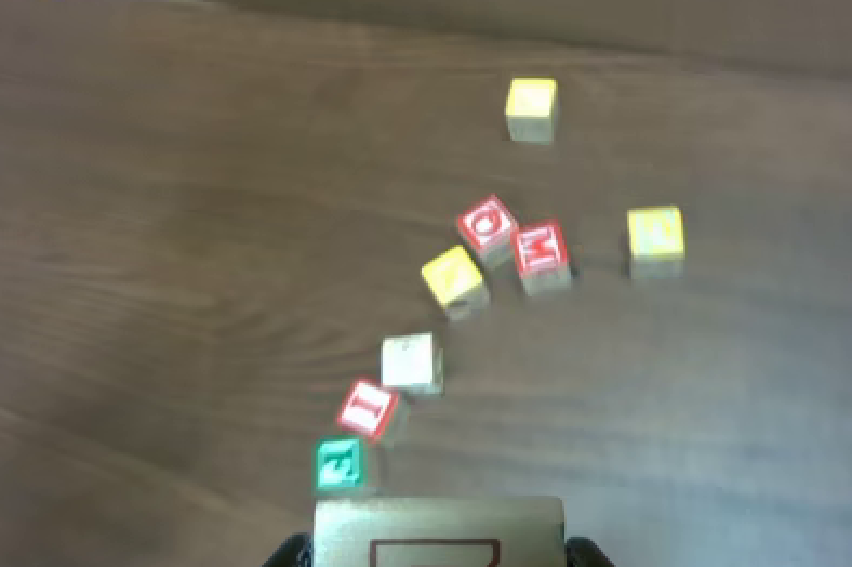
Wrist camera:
To swap the red-bordered block @ column 485, row 223 and the green-bordered block @ column 347, row 466, which way should someone at the camera slide the red-bordered block @ column 485, row 223, left or right?
=> Left
If the image is rotated 180 degrees, which side of the green-bordered block @ column 347, row 466 does the red-bordered block @ column 485, row 223 end up on: left or right?
=> Left
